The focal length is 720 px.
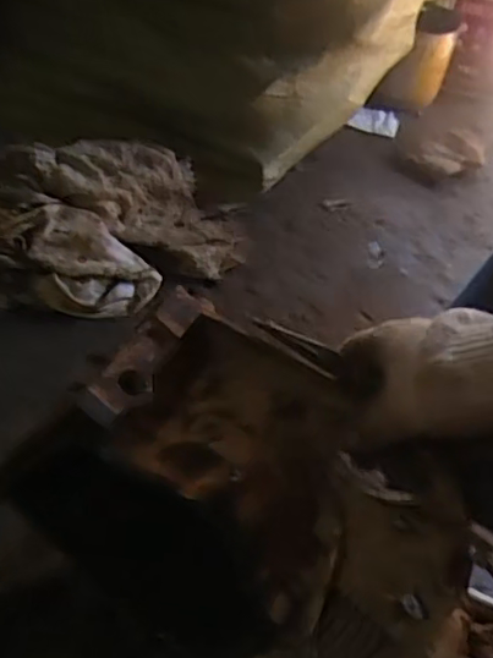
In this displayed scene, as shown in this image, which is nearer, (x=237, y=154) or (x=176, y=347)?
(x=176, y=347)

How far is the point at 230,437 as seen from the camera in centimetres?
42.7

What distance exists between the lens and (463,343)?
1.227 feet

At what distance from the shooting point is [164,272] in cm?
91.1

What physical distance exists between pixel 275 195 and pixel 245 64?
199mm

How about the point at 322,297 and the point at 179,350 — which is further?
the point at 322,297

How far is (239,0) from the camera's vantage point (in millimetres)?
919

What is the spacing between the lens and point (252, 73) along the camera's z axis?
0.951 metres

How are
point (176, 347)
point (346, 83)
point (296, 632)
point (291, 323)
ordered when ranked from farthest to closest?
point (346, 83) → point (291, 323) → point (296, 632) → point (176, 347)

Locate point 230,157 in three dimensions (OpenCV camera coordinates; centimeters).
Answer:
(-2.3, -24.0, 101.9)

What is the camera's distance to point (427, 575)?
49.2 centimetres

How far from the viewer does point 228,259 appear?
94.9 centimetres

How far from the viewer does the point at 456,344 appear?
37.4cm

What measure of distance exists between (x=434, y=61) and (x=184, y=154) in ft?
1.659

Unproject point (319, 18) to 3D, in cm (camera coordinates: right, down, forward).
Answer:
(9.1, -38.6, 91.9)

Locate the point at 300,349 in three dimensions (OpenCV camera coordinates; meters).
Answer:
(0.033, 0.013, 0.448)

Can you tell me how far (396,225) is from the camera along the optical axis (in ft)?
3.496

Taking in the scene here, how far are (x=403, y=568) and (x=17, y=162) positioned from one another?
654 mm

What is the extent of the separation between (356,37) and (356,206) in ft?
0.769

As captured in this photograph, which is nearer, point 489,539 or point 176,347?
point 176,347

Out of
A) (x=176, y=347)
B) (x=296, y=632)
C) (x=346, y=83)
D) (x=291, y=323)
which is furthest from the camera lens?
(x=346, y=83)

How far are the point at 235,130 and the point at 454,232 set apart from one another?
35.0 centimetres

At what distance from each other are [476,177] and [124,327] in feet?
2.084
